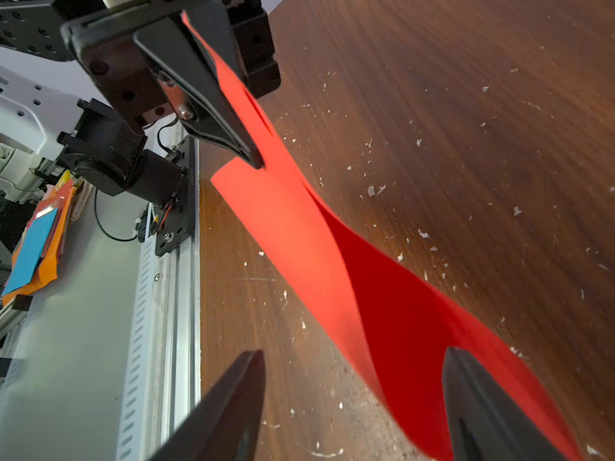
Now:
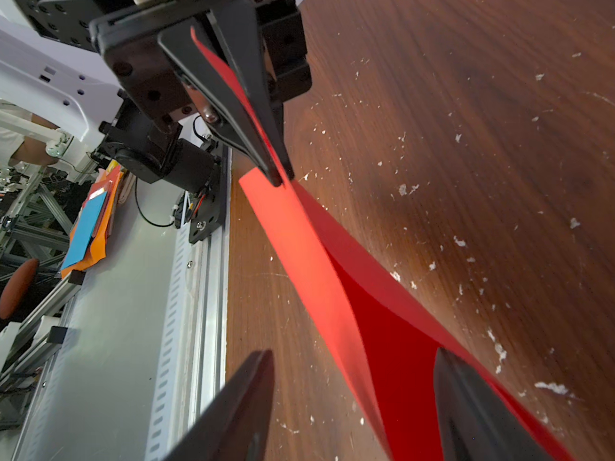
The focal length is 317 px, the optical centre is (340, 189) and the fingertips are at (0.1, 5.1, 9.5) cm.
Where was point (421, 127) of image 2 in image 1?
[386, 133]
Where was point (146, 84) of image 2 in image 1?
[121, 84]
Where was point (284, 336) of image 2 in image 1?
[261, 337]
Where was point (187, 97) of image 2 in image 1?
[163, 96]
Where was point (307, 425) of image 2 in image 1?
[287, 417]
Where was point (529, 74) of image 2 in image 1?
[477, 86]
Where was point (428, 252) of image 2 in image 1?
[395, 245]
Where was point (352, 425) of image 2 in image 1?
[331, 411]
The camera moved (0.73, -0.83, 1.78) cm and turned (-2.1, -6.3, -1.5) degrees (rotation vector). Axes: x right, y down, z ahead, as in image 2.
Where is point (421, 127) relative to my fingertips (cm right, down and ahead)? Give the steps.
In image 1: (386, 133)
Lens distortion: small
Without the rotation = (386, 133) rotated by (2.1, 6.3, 1.5) degrees = (424, 121)
Shift in y = 121 - 127 = -6 px, too small to triangulate
Estimated depth: about 27.1 cm
Right of the camera: about 6.9 cm
Down from the camera: about -5.0 cm
From the fingertips = (right, down, depth) - fingertips = (6.9, -5.0, 27.1) - (0.1, 5.1, 9.5) = (6.8, -10.1, 17.6) cm
Between the fingers? no
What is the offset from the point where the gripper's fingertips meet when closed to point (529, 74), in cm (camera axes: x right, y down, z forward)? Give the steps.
In image 1: (477, 86)
Lens distortion: small
Without the rotation = (477, 86) rotated by (2.1, 6.3, 1.5) degrees = (526, 71)
Shift in x = 526 - 529 = -3 px, too small to triangulate
Estimated depth: about 22.7 cm
Right of the camera: about 13.5 cm
Down from the camera: about -7.8 cm
From the fingertips = (right, down, depth) - fingertips = (13.5, -7.8, 22.7) - (0.1, 5.1, 9.5) = (13.4, -12.9, 13.2) cm
Between the fingers? no
